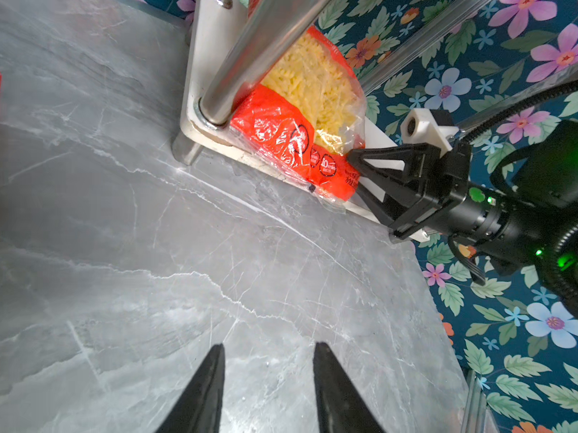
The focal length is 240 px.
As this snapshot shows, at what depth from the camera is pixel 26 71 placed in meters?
0.172

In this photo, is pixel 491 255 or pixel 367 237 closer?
pixel 491 255

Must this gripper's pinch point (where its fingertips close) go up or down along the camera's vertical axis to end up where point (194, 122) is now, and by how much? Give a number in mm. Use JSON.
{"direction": "up", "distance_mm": 121}

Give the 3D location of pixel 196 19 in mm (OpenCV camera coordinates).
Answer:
(-90, -179, 231)

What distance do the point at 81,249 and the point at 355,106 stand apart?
29.3 cm

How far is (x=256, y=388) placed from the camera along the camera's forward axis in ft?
0.734

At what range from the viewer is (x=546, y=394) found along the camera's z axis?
54.6 centimetres

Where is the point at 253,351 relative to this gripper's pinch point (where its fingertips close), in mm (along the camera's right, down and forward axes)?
(-28, 72, 139)

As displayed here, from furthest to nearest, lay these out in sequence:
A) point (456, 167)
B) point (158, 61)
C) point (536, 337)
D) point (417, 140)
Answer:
1. point (536, 337)
2. point (417, 140)
3. point (158, 61)
4. point (456, 167)

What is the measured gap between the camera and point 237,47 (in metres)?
0.155

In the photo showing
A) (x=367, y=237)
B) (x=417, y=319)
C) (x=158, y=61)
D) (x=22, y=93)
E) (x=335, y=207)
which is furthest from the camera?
(x=417, y=319)

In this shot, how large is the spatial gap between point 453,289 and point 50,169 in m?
0.775

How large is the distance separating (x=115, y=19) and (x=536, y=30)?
27.22 inches

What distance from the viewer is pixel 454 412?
49.1cm

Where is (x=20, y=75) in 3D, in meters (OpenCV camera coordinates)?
(-0.202, -0.100, 0.169)

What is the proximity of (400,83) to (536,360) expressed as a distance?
0.656 meters

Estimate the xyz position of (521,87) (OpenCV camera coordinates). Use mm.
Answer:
(448, -234, 506)

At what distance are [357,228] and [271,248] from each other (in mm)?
216

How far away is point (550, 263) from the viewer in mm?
239

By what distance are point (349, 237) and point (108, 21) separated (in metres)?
0.404

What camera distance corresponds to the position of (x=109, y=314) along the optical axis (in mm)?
163

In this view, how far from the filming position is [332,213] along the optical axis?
40.9cm

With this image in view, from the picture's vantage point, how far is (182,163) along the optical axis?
241 millimetres

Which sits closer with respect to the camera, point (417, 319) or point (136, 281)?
point (136, 281)

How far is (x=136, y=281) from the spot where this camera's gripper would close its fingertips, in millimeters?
143

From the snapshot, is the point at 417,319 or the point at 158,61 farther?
the point at 417,319

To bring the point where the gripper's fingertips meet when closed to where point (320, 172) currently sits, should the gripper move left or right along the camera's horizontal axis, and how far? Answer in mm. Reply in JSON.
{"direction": "right", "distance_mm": 36}
